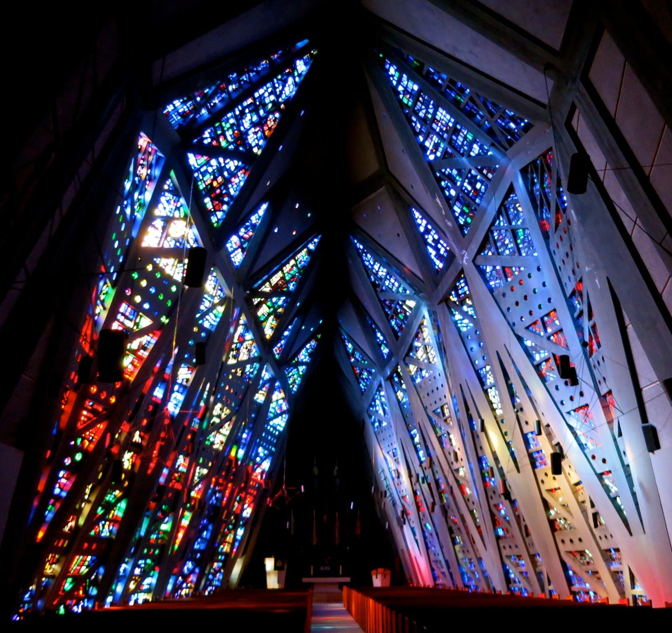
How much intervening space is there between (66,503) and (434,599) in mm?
5503

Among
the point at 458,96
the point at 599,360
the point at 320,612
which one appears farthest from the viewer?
the point at 320,612

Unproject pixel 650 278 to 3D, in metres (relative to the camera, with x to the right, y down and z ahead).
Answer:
(3.34, -0.40, 5.54)

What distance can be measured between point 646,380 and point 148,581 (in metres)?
11.0

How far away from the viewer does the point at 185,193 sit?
913 cm

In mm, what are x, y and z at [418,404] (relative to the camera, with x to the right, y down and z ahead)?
(2342, 2497, 14820)

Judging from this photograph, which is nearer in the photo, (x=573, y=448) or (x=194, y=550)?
(x=573, y=448)

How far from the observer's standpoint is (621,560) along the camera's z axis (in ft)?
25.4

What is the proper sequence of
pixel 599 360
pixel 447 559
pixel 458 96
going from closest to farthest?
pixel 599 360
pixel 458 96
pixel 447 559

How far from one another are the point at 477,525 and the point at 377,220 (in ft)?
26.5

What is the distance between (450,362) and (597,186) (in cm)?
658

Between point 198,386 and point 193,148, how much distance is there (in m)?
4.75

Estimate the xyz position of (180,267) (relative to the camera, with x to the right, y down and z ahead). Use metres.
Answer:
(-2.68, -0.85, 9.03)

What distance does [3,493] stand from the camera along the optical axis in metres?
6.05

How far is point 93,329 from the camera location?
734 cm

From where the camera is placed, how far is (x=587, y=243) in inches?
259

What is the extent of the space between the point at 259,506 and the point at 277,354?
779cm

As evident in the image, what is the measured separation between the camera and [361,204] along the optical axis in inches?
558

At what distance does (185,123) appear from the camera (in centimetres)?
881

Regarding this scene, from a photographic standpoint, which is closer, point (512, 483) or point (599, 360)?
point (599, 360)

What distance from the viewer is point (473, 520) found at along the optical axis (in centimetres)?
1279

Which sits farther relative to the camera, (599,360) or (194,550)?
(194,550)

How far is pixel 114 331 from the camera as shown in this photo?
580 cm
